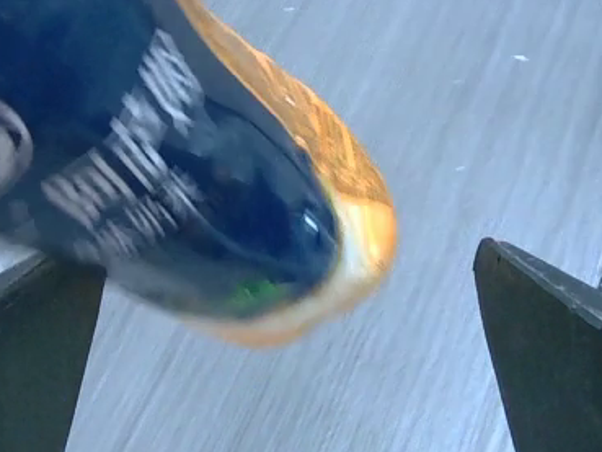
Operator: How far from the camera would you say pixel (x=393, y=289) is in meters? Roughly is fine.
Robot: 0.42 meters
Operator: How much distance lies between pixel (x=61, y=119) and pixel (x=531, y=413), point to point in meters? Roughly is fine.
Robot: 0.09 meters
Operator: How far from the camera would you say pixel (x=61, y=119) is in meters? Roughly is fine.
Robot: 0.08 meters
Operator: How far from the camera would you say pixel (x=222, y=291) is in meters? Roughly is fine.
Robot: 0.13 meters
Operator: Need depth of pixel (x=366, y=397) from the camera. In meters, please. Roughly is fine.
Robot: 0.40 meters
